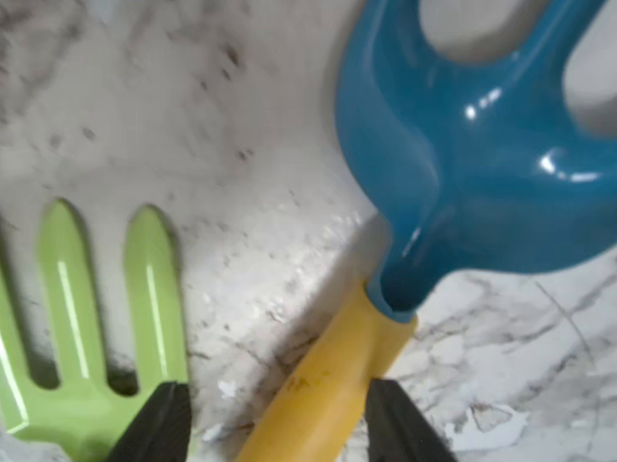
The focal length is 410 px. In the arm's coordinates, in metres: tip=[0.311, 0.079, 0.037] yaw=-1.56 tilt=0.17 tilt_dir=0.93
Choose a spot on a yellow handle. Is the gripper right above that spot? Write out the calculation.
Yellow handle: pixel (320, 413)
Spot straight below the gripper: (280, 322)
Gap right in the picture ≈ 0.013 m
Gap up in the picture ≈ -0.009 m
Picture right, in the arm's axes = (cos(yaw), sin(yaw)) = (cos(-1.56), sin(-1.56)) = (0.011, -1.000)
Picture up, in the arm's axes = (-sin(yaw), cos(yaw)) = (1.000, 0.011)
Move = gap right * picture right + gap up * picture up = 0.013 * (0.011, -1.000) + (-0.009) * (1.000, 0.011) = (-0.009, -0.013) m
New position = tip + move = (0.311, 0.079) + (-0.009, -0.013) = (0.302, 0.066) m
Length of the move = sqrt((-0.009)^2 + (-0.013)^2) = 0.016 m
Lined up (within 0.02 m)? 0.016 < 0.02, so yes
